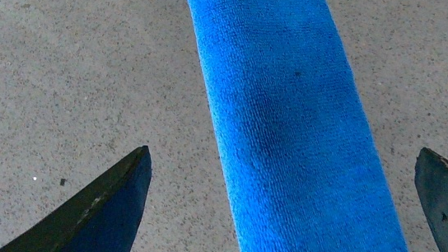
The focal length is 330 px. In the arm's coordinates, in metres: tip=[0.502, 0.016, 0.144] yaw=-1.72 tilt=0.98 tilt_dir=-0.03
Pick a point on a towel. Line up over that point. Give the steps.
Towel: at (314, 213)
Spot straight below the gripper: (289, 198)
Offset right in the picture ~ 0.012 m
Offset up in the picture ~ -0.008 m
Picture right, in the arm's axes = (cos(yaw), sin(yaw)) = (cos(-1.72), sin(-1.72)) = (-0.149, -0.989)
Picture up, in the arm's axes = (-sin(yaw), cos(yaw)) = (0.989, -0.149)
Move = offset right * picture right + offset up * picture up = 0.012 * (-0.149, -0.989) + (-0.008) * (0.989, -0.149) = (-0.010, -0.011) m
Target = tip + move = (0.502, 0.016) + (-0.010, -0.011) = (0.492, 0.005) m
Distance to move = sqrt((-0.010)**2 + (-0.011)**2) = 0.015 m
Already lined up (within 0.02 m)? 0.015 < 0.02, so yes
